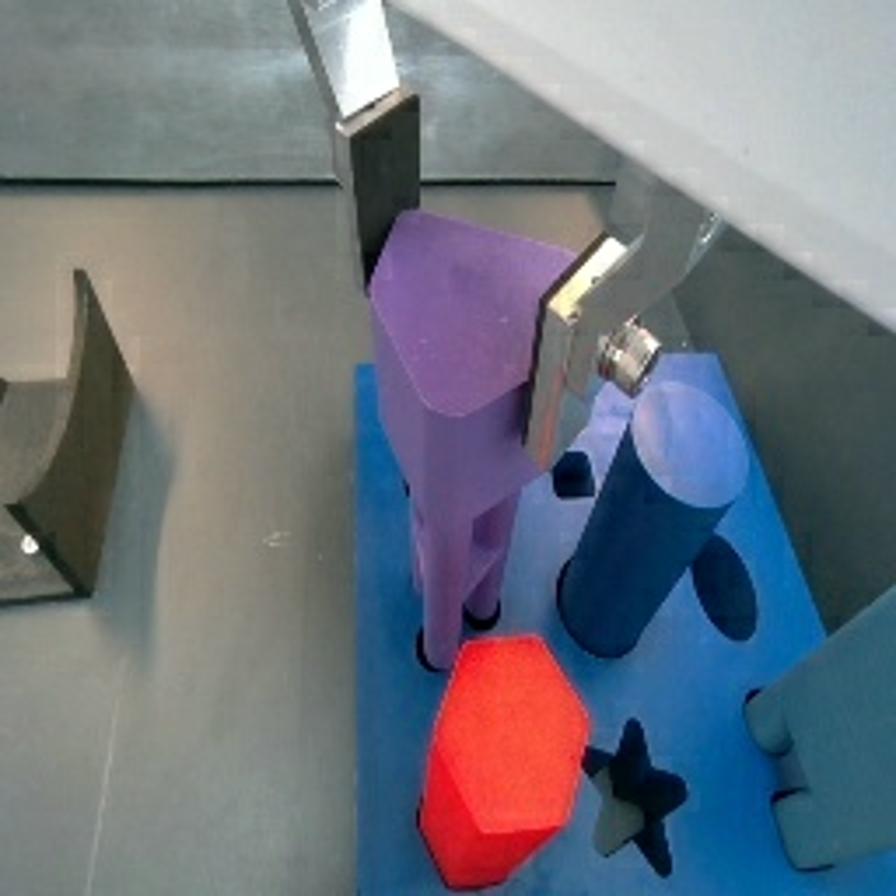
| lens-to-blue cylinder at <680, 463> distance | 0.181 m |
| the blue board at <687, 684> distance to camera | 0.251 m |
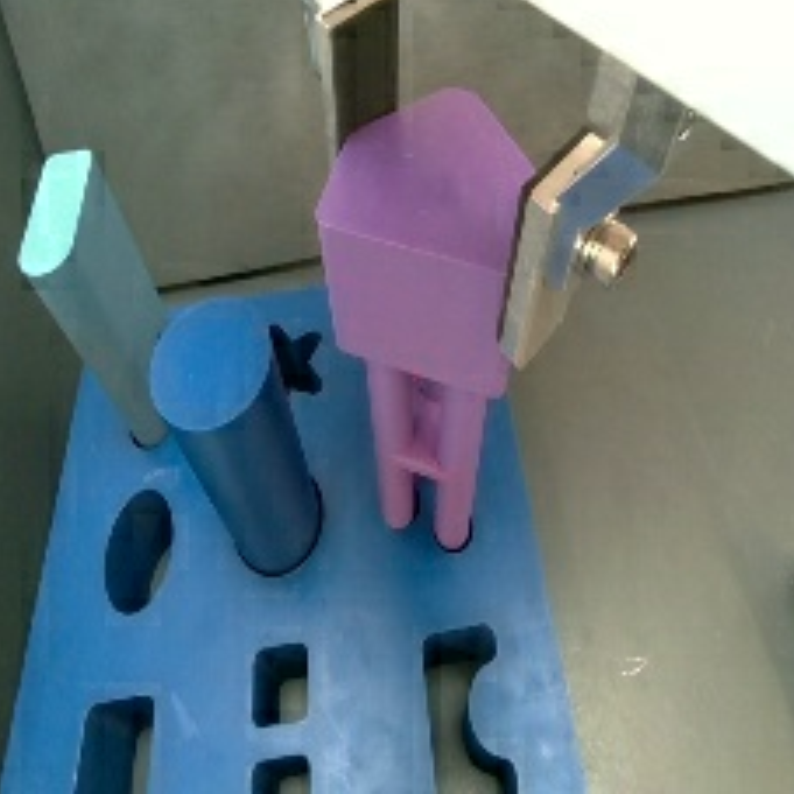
| lens-to-blue cylinder at <218, 386> distance | 0.176 m |
| the blue board at <204, 659> distance to camera | 0.236 m |
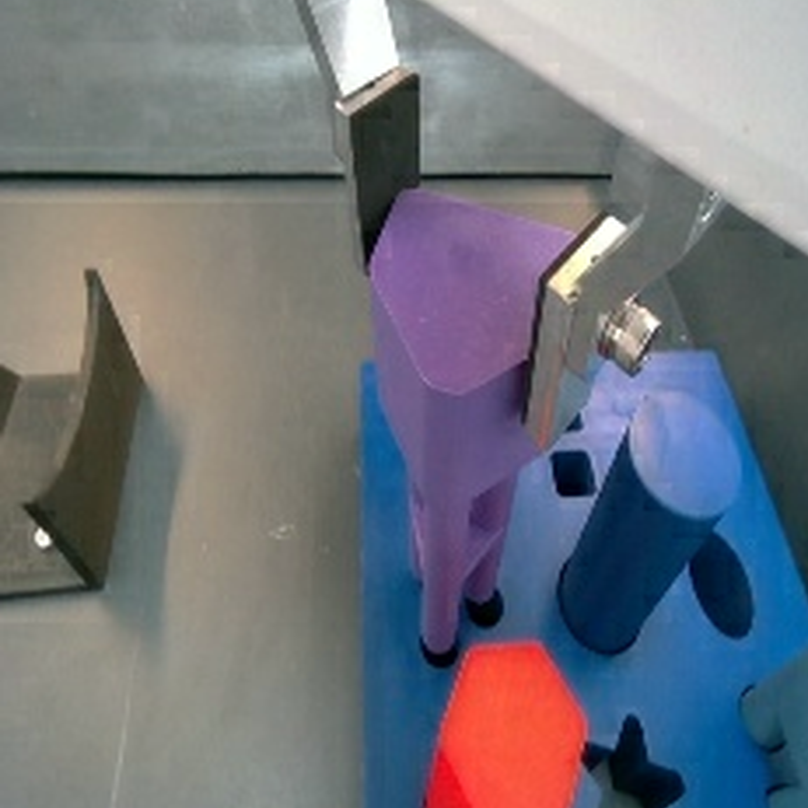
| lens-to-blue cylinder at <673, 473> distance | 0.187 m |
| the blue board at <687, 680> distance to camera | 0.257 m |
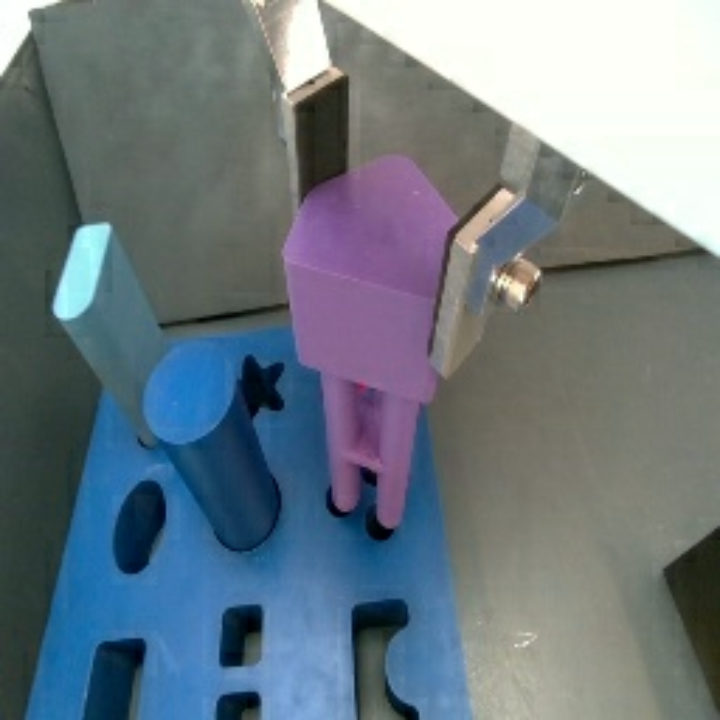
| lens-to-blue cylinder at <192, 403> distance | 0.189 m |
| the blue board at <172, 611> distance to camera | 0.248 m |
